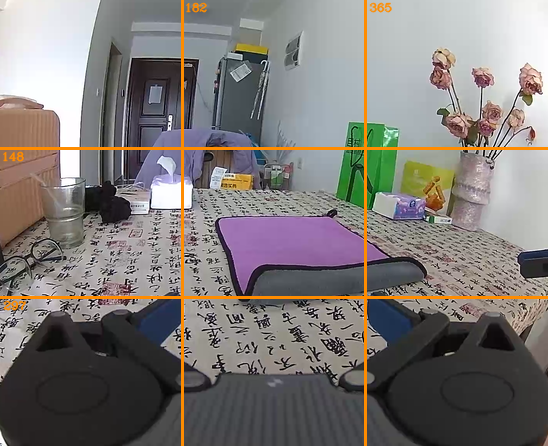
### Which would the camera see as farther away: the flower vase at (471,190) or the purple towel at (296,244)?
the flower vase

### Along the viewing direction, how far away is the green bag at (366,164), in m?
0.860m

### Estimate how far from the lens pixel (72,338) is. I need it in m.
0.066m

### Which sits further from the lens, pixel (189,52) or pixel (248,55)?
pixel (189,52)

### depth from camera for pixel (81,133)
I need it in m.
2.299m

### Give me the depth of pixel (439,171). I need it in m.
0.866m

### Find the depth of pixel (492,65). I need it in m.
0.662m

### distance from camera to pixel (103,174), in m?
3.496m

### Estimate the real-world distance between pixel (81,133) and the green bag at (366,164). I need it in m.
2.709m

